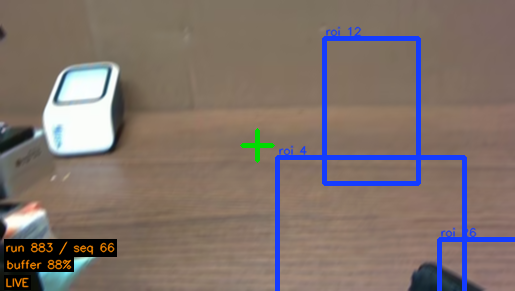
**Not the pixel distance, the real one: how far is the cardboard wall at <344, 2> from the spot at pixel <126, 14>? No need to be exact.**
30 cm

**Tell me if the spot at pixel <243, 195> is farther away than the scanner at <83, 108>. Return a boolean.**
false

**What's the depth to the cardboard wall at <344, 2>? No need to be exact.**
55 cm

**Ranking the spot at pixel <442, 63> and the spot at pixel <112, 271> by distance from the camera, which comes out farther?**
the spot at pixel <442, 63>

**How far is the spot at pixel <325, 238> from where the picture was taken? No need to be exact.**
38 cm

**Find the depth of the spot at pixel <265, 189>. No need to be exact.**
45 cm

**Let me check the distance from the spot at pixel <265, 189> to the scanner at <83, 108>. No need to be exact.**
25 cm

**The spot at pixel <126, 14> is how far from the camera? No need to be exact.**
59 cm

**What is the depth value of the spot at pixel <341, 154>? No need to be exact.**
50 cm

